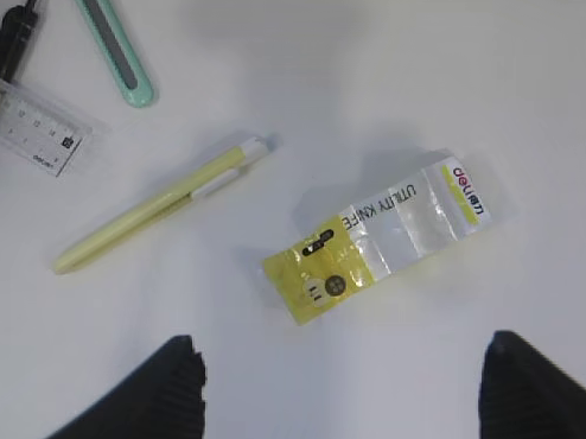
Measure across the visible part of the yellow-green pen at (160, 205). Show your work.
True size ≈ 12.8 cm
Endpoints: (52, 268), (268, 143)
Size in pixels = √((268 - 52)² + (268 - 143)²) = 250 px
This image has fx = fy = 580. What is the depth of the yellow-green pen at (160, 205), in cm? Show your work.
Depth = focal length · true size / size in pixels = 580 · 12.8 / 250 = 29.7 cm
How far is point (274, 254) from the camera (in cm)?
30.3
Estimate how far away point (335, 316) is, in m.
0.31
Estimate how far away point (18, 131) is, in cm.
31.3
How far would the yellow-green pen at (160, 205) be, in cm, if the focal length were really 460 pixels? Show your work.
Depth = focal length · true size / size in pixels = 460 · 12.8 / 250 = 23.6 cm
